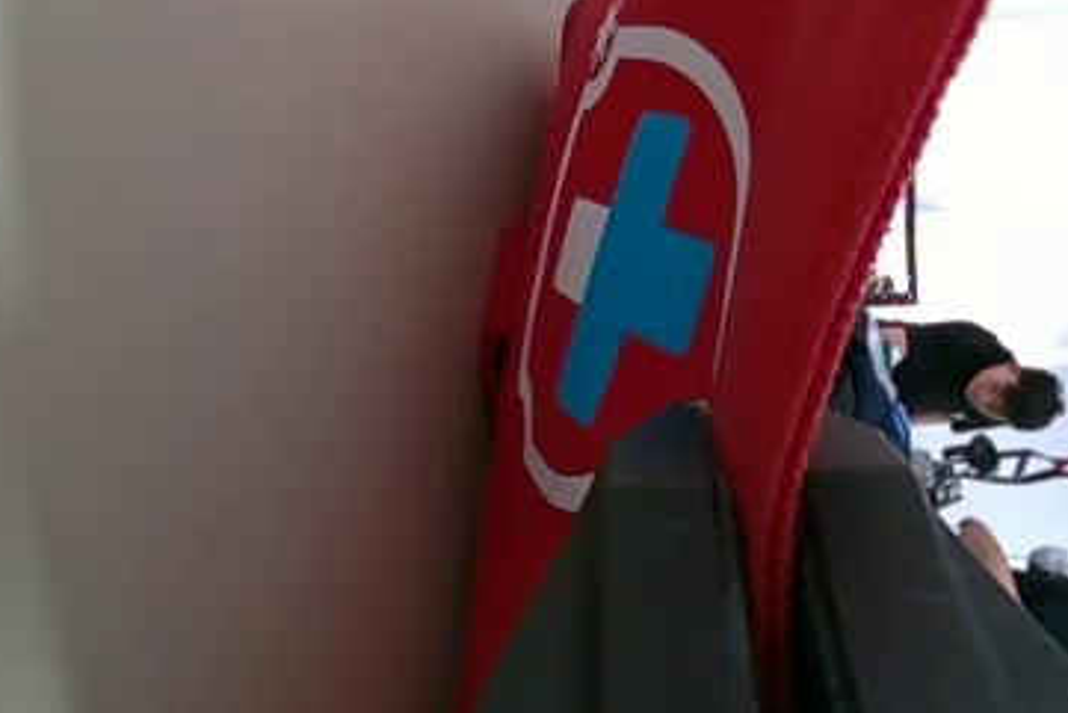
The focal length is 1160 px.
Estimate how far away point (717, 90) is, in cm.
11.7
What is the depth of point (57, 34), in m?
0.093
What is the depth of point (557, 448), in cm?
14.5
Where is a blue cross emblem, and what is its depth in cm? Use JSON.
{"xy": [634, 276], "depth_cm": 13.1}
